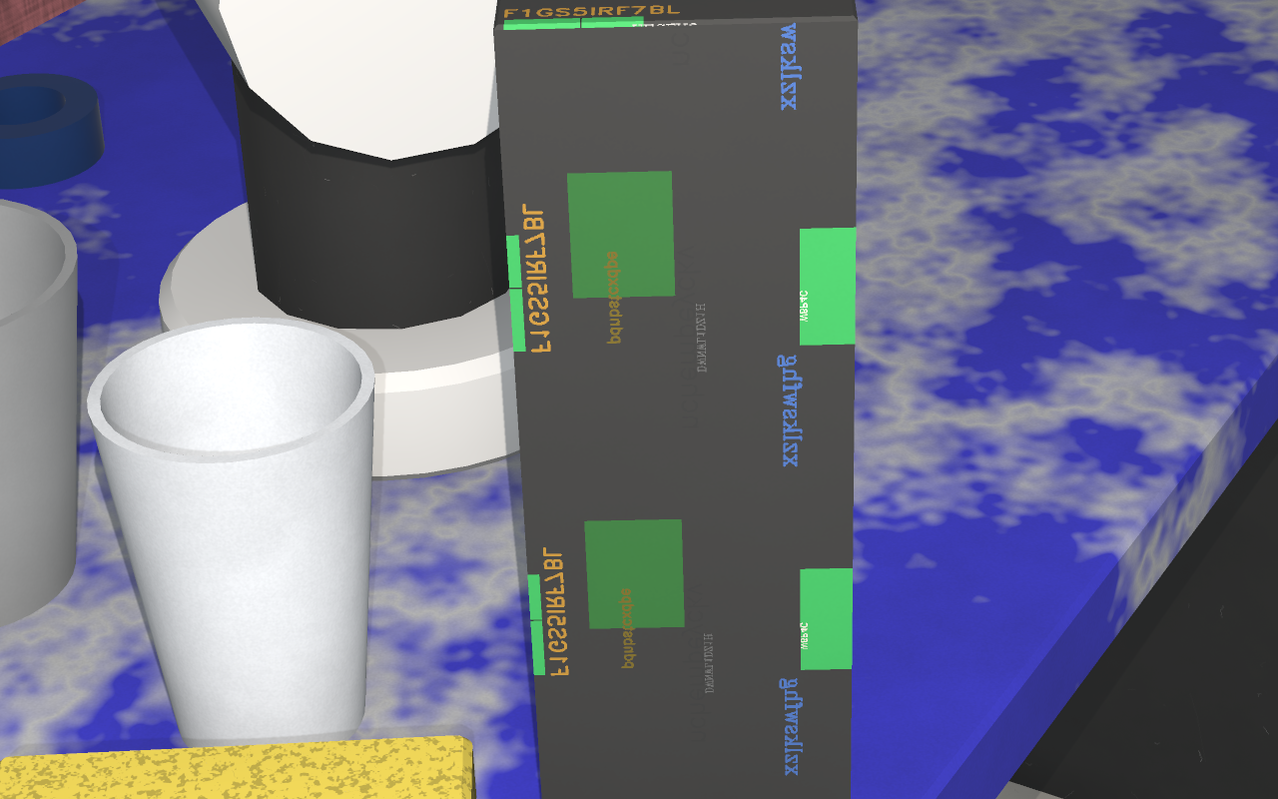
Q: What's the biggest dimension of the cup at (247, 524) (metres)?
A: around 0.102 m
Q: open gripper how much for the cup at (247, 524) (metres)?
A: around 0.057 m
